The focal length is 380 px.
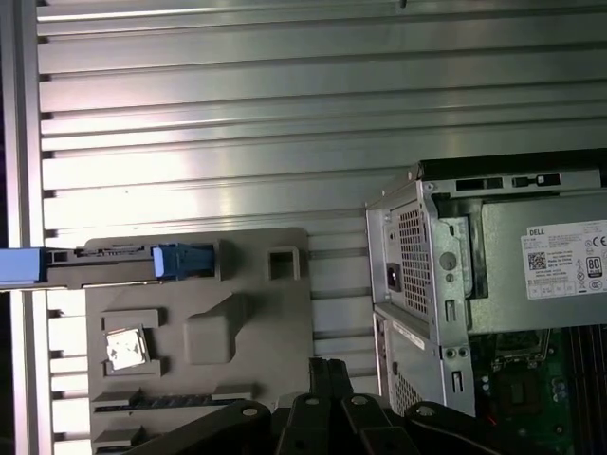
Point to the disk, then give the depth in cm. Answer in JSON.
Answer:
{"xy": [100, 265], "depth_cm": 21.6}

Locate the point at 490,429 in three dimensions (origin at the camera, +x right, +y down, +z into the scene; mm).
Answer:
(49, 52, 97)

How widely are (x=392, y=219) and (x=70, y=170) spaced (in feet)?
1.045

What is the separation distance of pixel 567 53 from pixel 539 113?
0.071 metres

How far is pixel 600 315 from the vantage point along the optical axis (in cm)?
21.8

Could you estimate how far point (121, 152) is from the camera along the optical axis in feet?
1.230

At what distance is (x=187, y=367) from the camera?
1.176ft

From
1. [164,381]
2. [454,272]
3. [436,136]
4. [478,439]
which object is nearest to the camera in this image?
[478,439]

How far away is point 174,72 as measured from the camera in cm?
37.9

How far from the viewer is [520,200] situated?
21.9 cm

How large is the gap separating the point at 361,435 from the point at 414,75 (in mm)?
375

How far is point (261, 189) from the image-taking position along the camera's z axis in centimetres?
37.5

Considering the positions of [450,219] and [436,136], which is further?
[436,136]

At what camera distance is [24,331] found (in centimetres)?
36.3

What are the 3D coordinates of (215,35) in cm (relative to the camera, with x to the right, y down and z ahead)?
(-9.0, -20.2, 38.1)

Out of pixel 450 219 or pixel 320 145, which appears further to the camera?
pixel 320 145

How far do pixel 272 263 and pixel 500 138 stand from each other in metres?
0.265

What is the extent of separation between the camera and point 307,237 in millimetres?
372
